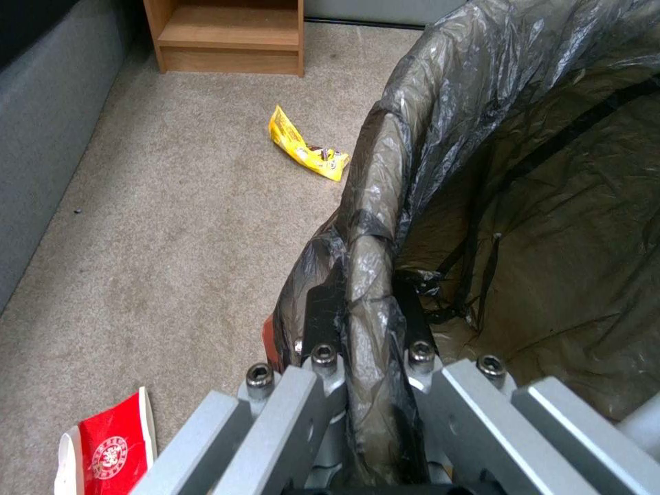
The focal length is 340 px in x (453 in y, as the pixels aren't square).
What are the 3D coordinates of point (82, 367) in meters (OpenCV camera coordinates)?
(-0.328, 0.119, 0.440)

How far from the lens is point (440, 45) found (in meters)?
0.15

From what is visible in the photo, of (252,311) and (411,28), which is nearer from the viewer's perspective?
(252,311)

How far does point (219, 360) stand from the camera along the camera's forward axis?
0.46 m

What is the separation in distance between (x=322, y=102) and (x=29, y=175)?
1.823 ft

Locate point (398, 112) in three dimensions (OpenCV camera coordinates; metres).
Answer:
(0.029, -0.042, 0.139)

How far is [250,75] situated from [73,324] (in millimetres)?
587

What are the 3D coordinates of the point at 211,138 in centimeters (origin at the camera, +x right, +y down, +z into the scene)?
(-25.1, -17.5, 71.1)

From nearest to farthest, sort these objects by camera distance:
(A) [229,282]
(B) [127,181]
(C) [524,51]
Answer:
(C) [524,51] < (A) [229,282] < (B) [127,181]

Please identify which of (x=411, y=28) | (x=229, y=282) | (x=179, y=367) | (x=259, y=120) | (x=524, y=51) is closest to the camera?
(x=524, y=51)

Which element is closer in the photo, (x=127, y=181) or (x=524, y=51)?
(x=524, y=51)

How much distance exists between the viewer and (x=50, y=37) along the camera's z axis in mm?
564

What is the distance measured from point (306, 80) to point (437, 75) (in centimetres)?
75.3

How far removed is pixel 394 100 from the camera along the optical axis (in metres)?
0.14

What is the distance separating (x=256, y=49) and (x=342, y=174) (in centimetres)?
37.6

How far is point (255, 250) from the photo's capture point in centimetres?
56.0

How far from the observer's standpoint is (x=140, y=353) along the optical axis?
1.494 feet

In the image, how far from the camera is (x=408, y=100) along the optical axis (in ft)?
0.46

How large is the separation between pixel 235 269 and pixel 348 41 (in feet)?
2.20

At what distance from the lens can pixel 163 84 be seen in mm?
809

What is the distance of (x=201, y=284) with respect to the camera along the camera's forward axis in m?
0.52

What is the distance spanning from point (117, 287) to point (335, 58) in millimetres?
678

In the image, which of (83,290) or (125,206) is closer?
(83,290)
